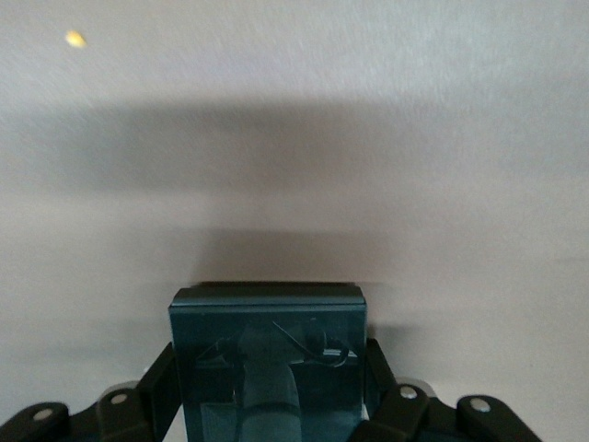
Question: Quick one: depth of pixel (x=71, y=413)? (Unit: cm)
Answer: 16.5

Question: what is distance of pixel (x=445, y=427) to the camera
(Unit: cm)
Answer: 10.0

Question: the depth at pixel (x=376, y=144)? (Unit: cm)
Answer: 12.1

